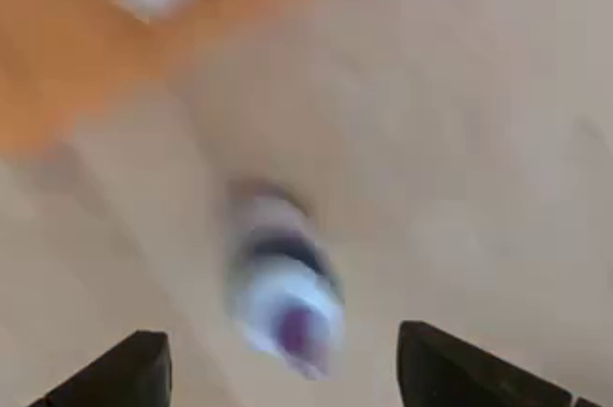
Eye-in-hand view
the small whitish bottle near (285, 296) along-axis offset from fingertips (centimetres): 13.5
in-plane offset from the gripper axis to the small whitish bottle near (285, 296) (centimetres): 1.3 to the right and 5.6 down
